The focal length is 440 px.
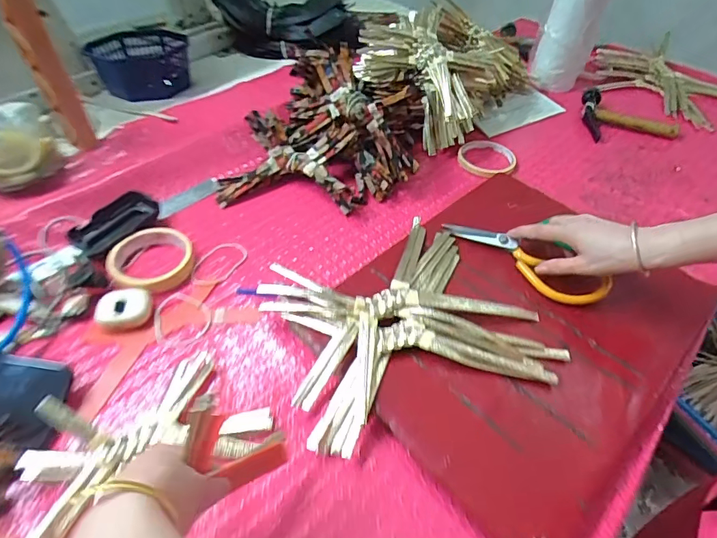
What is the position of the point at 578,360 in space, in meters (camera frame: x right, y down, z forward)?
(0.222, 0.092, 0.443)

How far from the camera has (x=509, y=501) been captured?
36.4 centimetres

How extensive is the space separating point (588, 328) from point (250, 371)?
0.360m

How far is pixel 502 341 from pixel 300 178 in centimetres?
36.1

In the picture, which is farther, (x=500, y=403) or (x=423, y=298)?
(x=423, y=298)

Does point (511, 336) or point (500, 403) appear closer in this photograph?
point (500, 403)

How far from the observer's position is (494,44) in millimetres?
757

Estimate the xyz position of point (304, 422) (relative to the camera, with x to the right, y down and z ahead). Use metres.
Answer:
(-0.051, 0.143, 0.411)

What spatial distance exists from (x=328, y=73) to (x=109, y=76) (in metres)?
0.364

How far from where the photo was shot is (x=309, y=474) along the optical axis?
1.257ft

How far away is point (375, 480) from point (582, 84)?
842 millimetres

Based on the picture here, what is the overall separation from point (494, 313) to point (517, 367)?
0.063 metres

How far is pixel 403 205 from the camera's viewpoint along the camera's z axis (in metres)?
0.624

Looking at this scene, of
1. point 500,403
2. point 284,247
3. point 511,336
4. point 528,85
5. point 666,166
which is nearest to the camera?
point 500,403

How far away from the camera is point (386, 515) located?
0.362m

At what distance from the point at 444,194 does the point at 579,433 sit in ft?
1.210

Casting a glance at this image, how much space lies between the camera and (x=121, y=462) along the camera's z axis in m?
0.367

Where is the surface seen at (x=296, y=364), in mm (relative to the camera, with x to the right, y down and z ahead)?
(-64, 99, 453)

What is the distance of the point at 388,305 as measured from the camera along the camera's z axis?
454 mm

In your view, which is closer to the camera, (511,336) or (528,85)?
(511,336)

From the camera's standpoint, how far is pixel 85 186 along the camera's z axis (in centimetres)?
58.0

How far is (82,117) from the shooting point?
581 mm

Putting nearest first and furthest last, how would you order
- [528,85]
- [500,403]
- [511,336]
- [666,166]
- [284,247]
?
[500,403]
[511,336]
[284,247]
[666,166]
[528,85]
